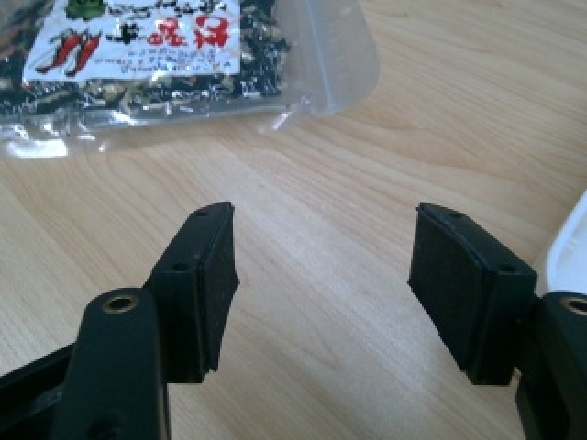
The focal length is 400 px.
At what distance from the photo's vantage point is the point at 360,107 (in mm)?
228

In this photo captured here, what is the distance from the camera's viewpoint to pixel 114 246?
0.17m

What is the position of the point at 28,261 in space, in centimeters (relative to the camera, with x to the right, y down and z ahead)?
(-11.2, 1.7, 16.6)

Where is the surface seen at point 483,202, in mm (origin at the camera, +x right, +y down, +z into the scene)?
(92, -8, 193)

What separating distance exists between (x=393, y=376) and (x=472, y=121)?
15.2 centimetres

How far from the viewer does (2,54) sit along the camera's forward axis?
22.2cm

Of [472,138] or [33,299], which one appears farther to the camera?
[472,138]

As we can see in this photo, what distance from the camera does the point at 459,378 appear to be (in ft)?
0.48

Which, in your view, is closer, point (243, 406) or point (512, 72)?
point (243, 406)

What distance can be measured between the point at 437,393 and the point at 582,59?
0.813ft

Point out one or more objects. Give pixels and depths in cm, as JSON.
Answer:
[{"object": "bag", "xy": [140, 55], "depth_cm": 22.1}]

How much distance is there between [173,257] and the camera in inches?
3.05

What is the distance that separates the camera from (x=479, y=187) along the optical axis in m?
0.20

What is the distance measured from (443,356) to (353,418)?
4.2 centimetres

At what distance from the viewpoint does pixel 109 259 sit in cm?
16.8

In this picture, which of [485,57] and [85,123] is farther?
[485,57]

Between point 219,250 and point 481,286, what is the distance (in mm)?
53

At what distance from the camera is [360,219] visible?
185 mm
